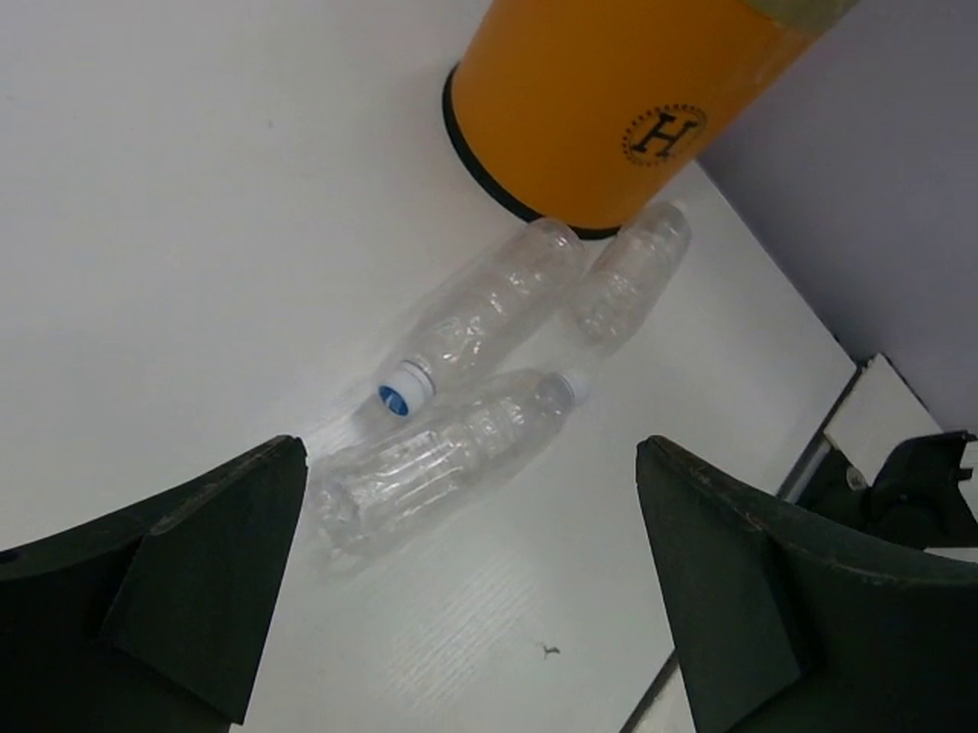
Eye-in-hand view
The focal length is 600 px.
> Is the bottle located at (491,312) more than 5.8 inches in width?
No
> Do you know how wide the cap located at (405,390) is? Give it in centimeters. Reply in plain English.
The cap located at (405,390) is roughly 3.2 centimeters across.
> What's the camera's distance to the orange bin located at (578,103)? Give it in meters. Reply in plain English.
In camera coordinates, the orange bin located at (578,103) has a depth of 0.446 meters.
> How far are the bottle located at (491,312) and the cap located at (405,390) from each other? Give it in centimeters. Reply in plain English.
The estimated distance from the cap located at (405,390) to the bottle located at (491,312) is 13.3 centimeters.
